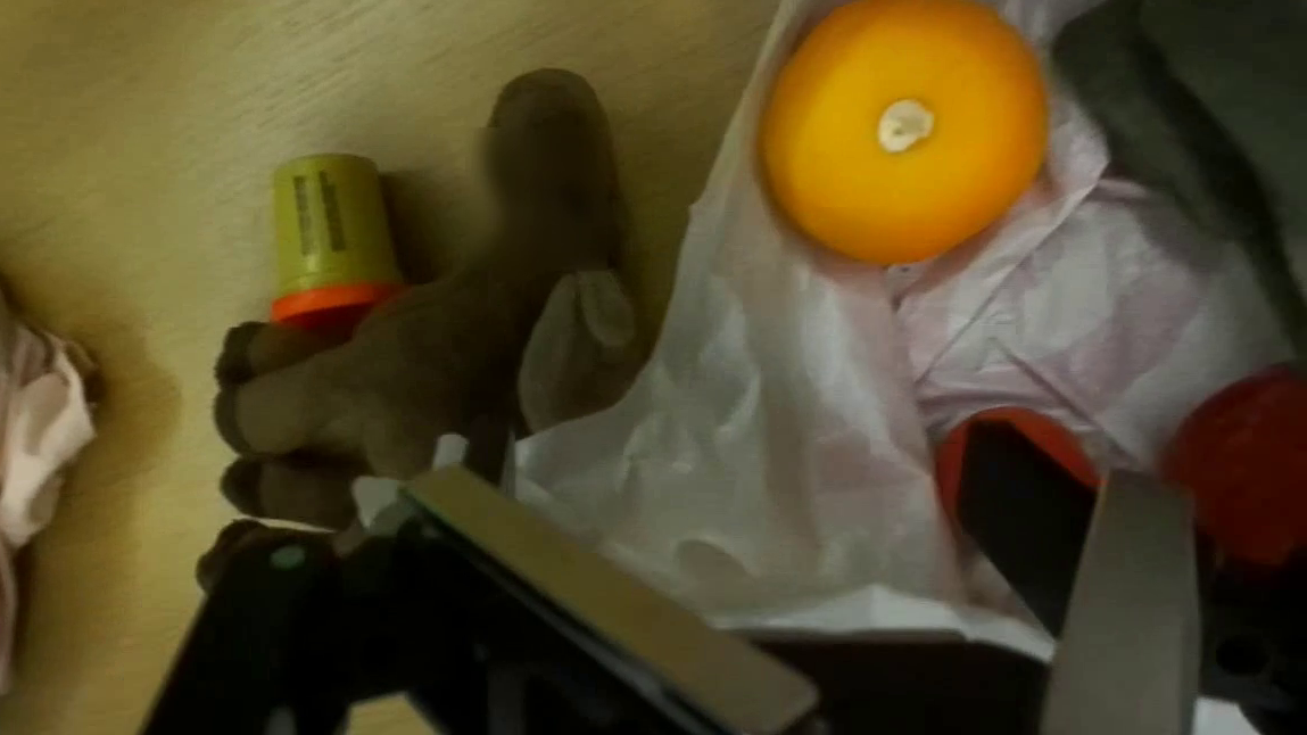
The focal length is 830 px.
The orange ball at (904,124) is roughly 7.1 centimetres across.
The distance between the lens and the orange ball at (904,124) is 21.8 centimetres.
Between the orange ball at (904,124) and the brown plush toy at (333,414), the distance is 19.6 centimetres.
